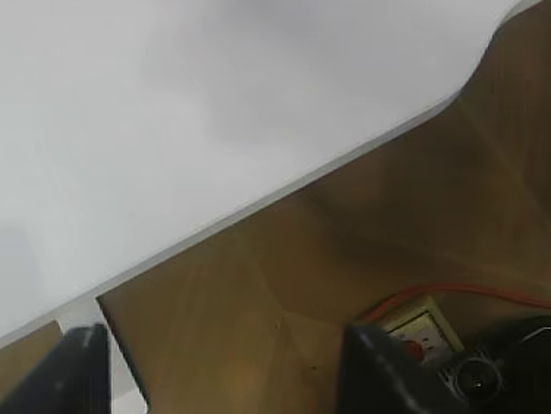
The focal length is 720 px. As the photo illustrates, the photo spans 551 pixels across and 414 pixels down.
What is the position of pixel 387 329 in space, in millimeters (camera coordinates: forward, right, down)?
(1043, 157, 172)

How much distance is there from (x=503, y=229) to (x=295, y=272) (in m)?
0.317

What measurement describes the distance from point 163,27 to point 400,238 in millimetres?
816

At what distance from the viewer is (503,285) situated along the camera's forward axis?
3.574ft

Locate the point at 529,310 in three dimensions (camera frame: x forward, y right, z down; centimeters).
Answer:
(108.0, 36.1, 14.7)

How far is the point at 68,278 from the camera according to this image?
29.0cm

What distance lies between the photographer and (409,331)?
104.4cm

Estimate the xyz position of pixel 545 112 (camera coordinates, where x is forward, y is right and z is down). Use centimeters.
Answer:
(117.3, 42.0, -14.9)

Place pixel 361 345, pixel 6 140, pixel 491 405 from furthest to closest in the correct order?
pixel 491 405, pixel 6 140, pixel 361 345

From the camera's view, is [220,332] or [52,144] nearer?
[52,144]

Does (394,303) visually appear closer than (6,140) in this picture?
No

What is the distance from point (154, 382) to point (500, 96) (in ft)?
2.268

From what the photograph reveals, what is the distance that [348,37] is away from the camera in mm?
327

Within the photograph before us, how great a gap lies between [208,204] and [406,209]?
33.02 inches

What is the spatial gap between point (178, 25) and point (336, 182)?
2.622ft

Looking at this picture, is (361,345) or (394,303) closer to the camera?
(361,345)

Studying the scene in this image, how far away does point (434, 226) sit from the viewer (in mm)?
1105

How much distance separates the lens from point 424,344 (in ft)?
3.409

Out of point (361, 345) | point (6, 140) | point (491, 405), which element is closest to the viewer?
point (361, 345)

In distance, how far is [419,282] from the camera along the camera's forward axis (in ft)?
3.541

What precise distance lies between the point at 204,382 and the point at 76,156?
762 millimetres

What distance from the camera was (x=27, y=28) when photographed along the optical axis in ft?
1.061

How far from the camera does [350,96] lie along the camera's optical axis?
319 millimetres
